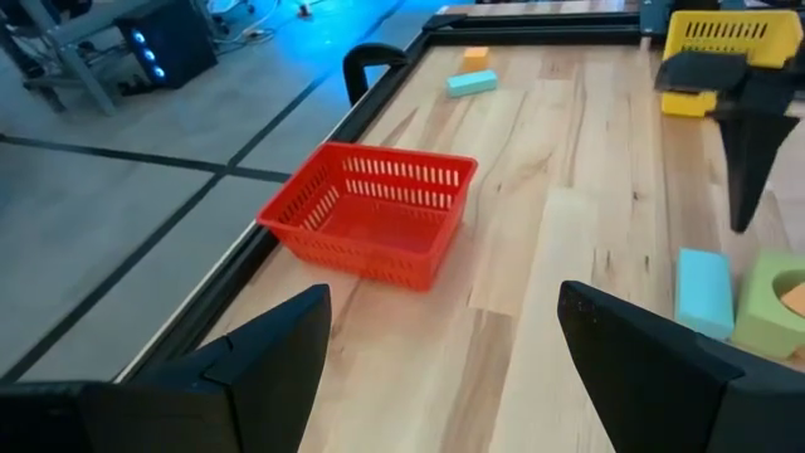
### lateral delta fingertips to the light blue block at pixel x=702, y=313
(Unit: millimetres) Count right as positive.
175

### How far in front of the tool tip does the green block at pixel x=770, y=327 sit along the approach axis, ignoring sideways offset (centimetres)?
10.5

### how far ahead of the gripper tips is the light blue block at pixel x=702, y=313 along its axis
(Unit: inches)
4.9

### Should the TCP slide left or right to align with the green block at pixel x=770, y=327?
right

